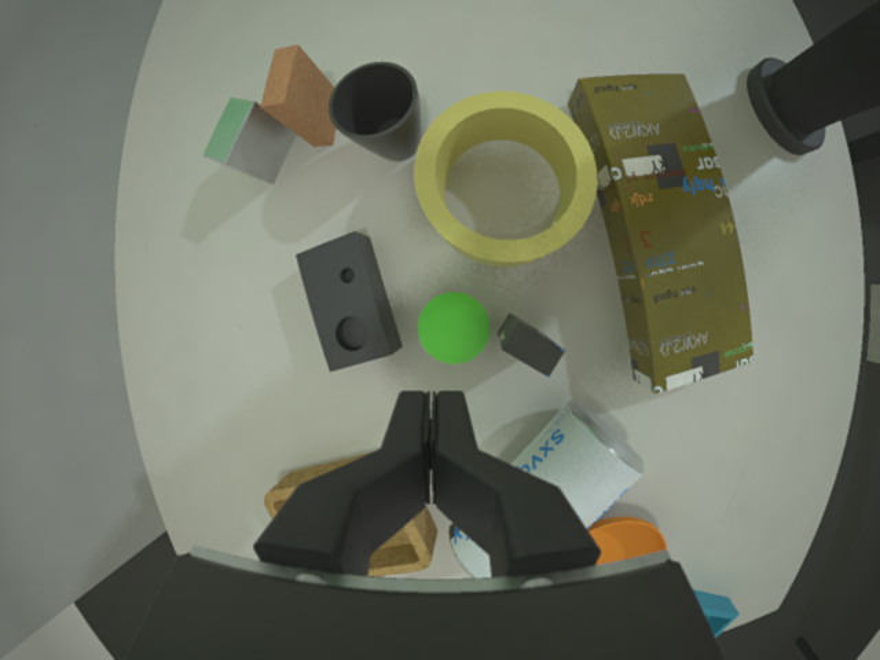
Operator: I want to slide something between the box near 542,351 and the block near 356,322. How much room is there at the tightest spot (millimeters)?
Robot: about 63 millimeters
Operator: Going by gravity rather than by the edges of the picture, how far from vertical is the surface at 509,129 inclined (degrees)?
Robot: about 0 deg
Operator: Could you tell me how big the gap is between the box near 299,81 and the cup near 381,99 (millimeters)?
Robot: about 24 millimeters
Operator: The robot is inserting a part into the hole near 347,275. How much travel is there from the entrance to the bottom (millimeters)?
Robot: about 9 millimeters
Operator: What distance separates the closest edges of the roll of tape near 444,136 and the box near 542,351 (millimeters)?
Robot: about 29 millimeters
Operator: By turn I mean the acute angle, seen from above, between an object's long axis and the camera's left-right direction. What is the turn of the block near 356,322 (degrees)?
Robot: about 73 deg
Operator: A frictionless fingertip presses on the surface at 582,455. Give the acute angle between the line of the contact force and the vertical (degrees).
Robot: about 34 deg
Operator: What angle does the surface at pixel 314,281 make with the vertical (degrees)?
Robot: about 90 deg
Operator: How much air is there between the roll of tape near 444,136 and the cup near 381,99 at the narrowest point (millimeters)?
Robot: about 7 millimeters
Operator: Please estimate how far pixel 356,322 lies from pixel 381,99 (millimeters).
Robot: about 143 millimeters
